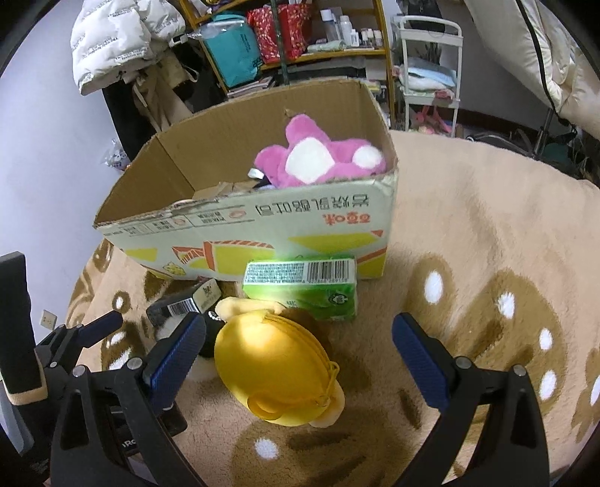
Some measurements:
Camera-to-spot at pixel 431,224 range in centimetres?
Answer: 20
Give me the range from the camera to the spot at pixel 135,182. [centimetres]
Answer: 20
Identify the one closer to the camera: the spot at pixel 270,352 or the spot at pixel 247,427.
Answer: spot at pixel 270,352
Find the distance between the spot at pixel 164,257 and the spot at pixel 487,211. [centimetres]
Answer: 32
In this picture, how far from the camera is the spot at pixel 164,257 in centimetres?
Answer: 18
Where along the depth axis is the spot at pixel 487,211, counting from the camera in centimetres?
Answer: 18
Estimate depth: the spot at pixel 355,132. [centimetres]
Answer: 21
